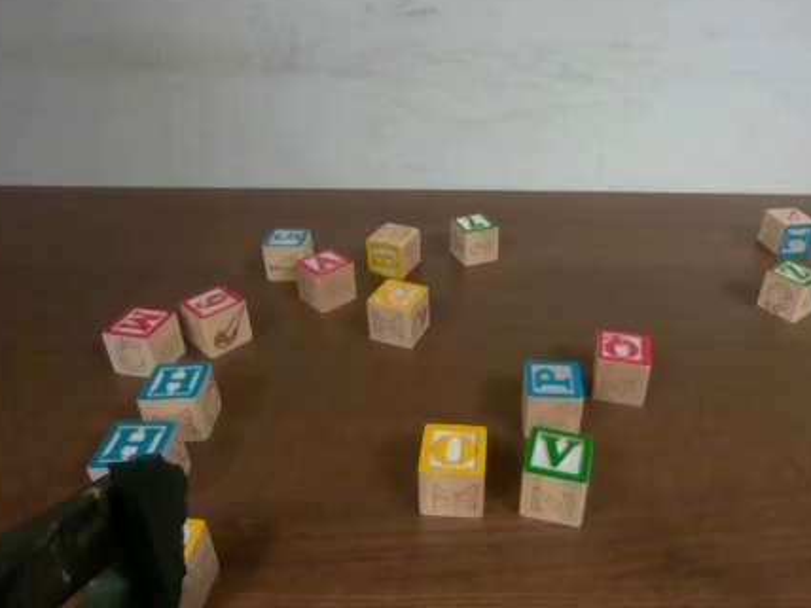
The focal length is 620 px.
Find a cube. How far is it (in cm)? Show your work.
Position in the image: (556, 472)
Endpoints: (548, 520), (563, 430)
Apparent size = sqrt((563 - 548)^2 + (520 - 430)^2) = 91 px
True size: about 4.1 cm
Distance from the camera = focal length * true size / apparent size = 620 * 4.1 / 91 = 27.9 cm
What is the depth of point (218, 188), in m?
0.620
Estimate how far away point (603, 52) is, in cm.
56.2
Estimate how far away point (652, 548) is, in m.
0.277
